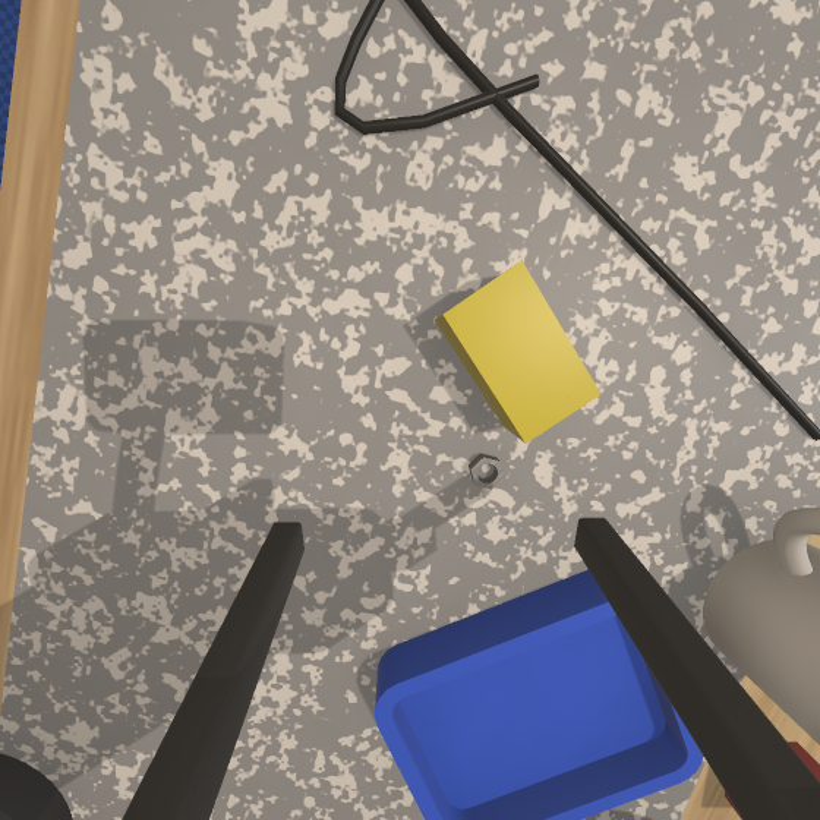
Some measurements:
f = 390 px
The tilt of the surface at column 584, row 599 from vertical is 0 deg.
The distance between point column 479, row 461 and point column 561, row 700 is 12.4 cm.
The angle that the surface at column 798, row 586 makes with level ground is 90 deg.
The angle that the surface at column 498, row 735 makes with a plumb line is 90 deg.
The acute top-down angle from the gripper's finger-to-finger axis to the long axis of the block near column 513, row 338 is 56 deg.
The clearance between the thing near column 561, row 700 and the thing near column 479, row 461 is 5.8 cm.
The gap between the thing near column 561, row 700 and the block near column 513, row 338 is 7.9 cm.
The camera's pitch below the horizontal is 80 deg.
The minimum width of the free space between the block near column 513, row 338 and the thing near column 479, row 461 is 1.4 cm.
